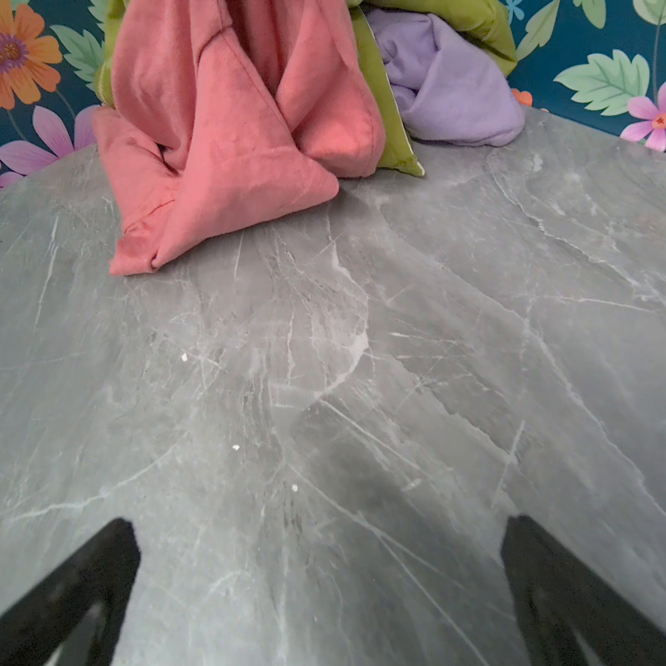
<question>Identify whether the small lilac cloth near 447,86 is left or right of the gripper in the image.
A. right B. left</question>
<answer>A.</answer>
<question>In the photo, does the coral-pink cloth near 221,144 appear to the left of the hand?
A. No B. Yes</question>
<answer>B.</answer>
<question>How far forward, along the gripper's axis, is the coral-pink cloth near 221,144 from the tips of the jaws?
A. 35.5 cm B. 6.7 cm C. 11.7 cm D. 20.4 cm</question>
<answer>D.</answer>
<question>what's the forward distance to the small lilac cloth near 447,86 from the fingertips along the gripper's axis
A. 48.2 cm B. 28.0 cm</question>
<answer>B.</answer>
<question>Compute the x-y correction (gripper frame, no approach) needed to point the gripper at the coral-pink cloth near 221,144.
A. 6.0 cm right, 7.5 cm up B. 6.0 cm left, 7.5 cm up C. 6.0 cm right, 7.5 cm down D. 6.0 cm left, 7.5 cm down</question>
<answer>B.</answer>
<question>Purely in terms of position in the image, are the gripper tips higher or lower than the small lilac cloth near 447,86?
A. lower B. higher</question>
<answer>A.</answer>
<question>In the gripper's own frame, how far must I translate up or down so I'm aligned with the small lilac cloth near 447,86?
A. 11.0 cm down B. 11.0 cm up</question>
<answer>B.</answer>
